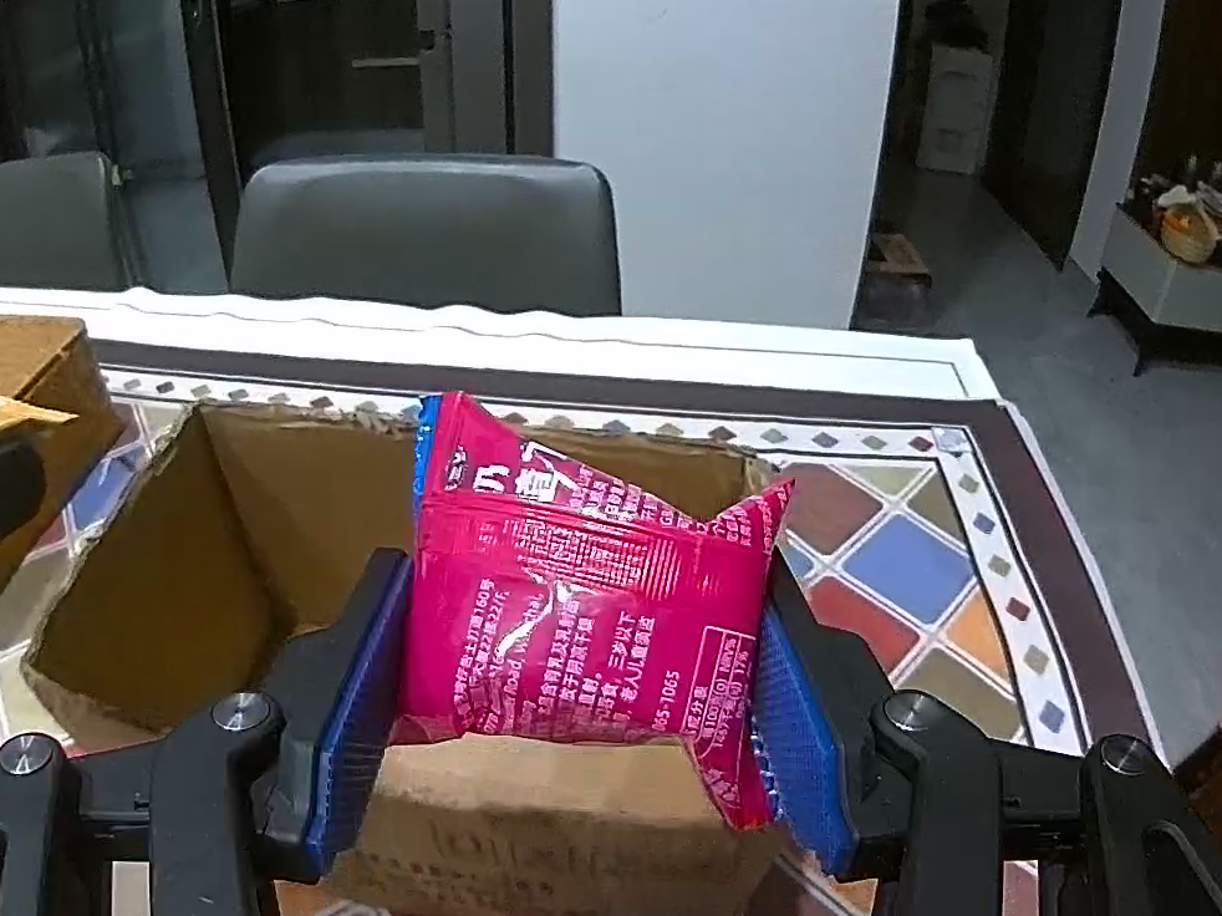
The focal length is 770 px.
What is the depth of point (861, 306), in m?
1.778
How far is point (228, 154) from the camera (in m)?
1.515
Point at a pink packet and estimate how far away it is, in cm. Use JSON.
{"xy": [573, 609], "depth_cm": 9.2}
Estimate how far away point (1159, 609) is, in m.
1.163
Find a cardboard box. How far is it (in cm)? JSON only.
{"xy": [240, 535], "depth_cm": 32.9}
